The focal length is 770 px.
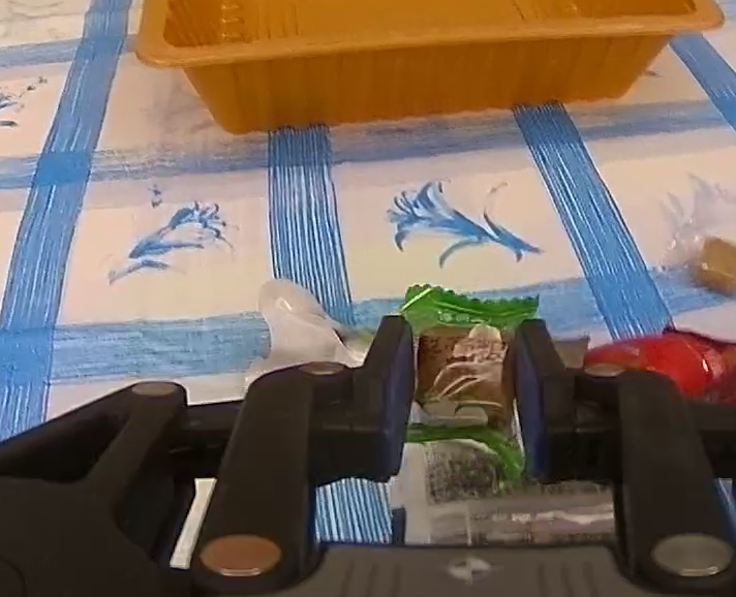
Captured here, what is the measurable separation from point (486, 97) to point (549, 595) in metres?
0.32

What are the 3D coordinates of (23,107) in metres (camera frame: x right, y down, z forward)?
(-0.186, -0.093, 0.373)

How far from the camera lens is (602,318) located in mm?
282

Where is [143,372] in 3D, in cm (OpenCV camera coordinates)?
(-8.1, 2.8, 27.0)

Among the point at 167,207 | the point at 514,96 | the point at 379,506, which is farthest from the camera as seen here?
the point at 514,96

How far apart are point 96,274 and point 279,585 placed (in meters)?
0.26

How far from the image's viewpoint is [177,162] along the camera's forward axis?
0.35m

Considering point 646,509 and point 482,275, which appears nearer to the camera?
point 646,509

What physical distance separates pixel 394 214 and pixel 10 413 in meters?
0.17

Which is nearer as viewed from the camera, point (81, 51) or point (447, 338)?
point (447, 338)

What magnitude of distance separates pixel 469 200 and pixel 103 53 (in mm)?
231

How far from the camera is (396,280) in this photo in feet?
0.98

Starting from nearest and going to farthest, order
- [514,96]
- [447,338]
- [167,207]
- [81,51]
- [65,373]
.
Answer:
[447,338] → [65,373] → [167,207] → [514,96] → [81,51]

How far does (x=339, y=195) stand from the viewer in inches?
13.01

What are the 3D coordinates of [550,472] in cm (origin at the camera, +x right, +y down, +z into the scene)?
(2.4, 2.4, 10.1)

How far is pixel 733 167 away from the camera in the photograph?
0.34 metres

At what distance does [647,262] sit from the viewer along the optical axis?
300mm

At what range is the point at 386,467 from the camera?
102mm

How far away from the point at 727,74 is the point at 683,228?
14.0 centimetres

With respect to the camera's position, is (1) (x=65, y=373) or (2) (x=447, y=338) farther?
(1) (x=65, y=373)

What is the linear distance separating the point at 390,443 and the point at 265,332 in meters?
0.18

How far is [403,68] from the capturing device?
329mm

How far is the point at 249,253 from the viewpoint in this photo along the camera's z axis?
0.31 meters
